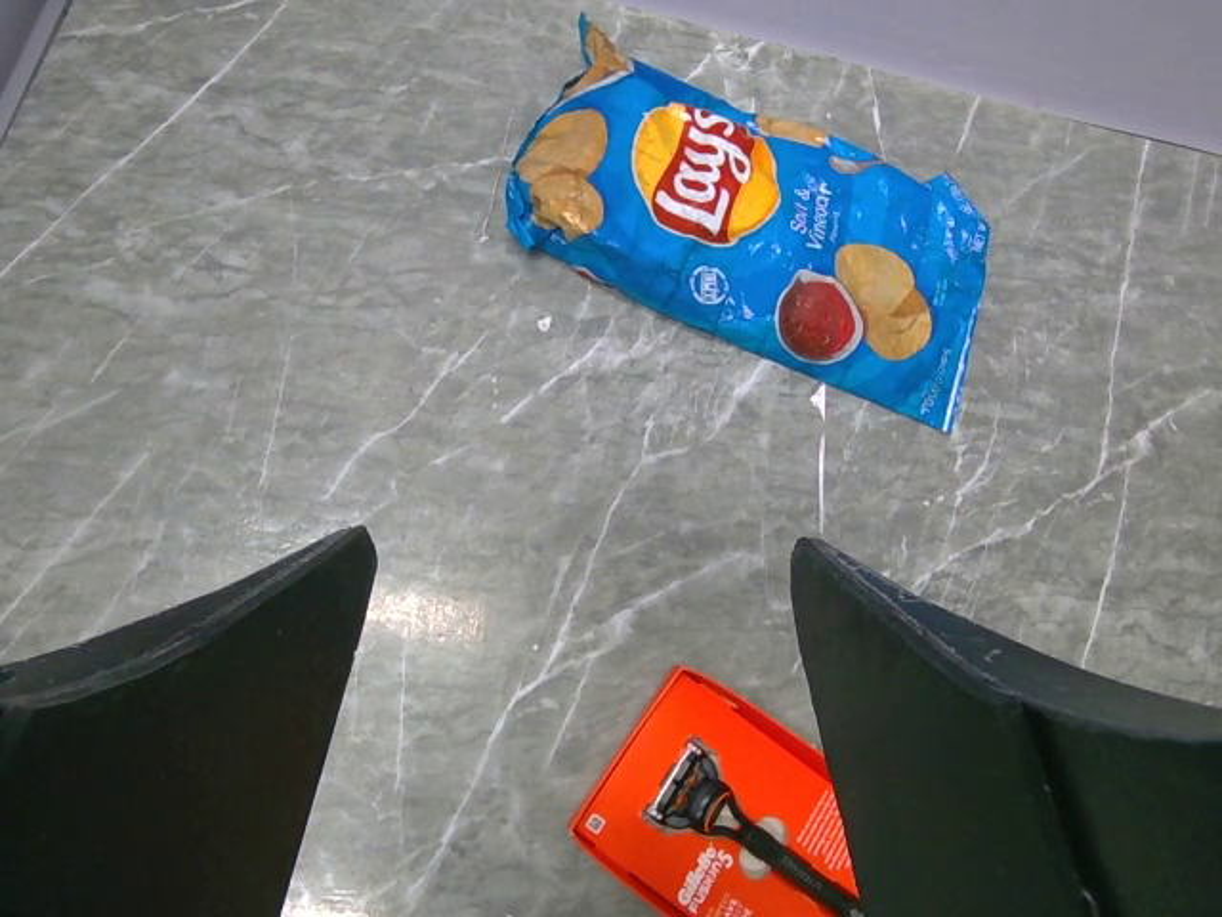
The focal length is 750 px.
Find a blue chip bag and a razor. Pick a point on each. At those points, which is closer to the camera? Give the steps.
Blue chip bag: at (753, 228), depth ≈ 45.2 cm
Razor: at (694, 801), depth ≈ 36.5 cm
Depths: 36.5 < 45.2
Closer: razor
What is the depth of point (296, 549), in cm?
38.5
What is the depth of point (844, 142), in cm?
49.6
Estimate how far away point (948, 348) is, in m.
0.47
